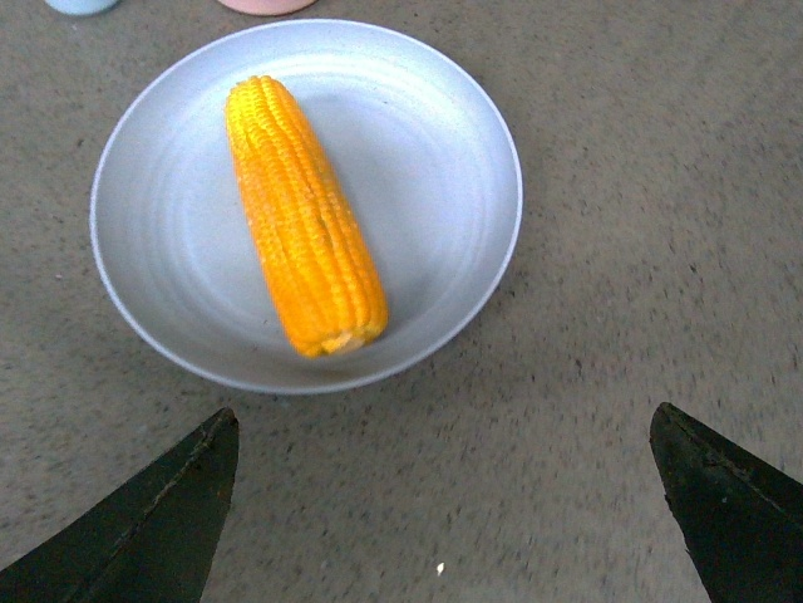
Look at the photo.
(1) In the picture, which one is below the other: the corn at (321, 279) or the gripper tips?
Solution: the gripper tips
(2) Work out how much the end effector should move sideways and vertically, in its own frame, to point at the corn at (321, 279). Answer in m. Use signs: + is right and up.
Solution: -0.04, -0.03
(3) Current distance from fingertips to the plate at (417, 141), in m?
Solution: 0.23
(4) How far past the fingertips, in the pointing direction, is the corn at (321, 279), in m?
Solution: 0.12
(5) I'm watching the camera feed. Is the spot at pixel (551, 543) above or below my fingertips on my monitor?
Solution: below
